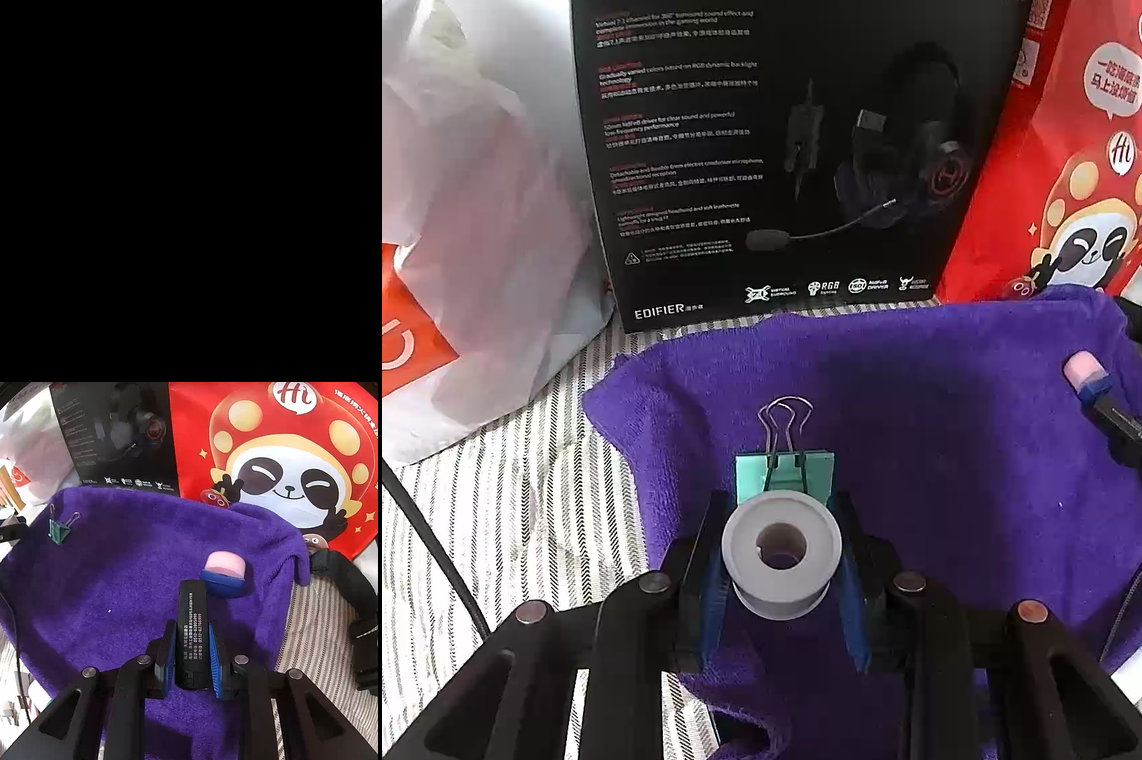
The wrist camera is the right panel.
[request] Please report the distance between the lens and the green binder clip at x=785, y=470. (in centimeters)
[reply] 16.6 cm
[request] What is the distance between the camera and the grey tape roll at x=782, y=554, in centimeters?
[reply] 9.9 cm
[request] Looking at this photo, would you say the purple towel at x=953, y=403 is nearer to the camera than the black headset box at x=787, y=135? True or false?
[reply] false
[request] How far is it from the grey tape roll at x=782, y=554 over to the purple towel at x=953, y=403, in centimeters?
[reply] 15.4 cm
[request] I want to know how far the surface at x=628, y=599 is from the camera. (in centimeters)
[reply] 7.1 cm
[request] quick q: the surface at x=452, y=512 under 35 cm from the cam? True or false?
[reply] true
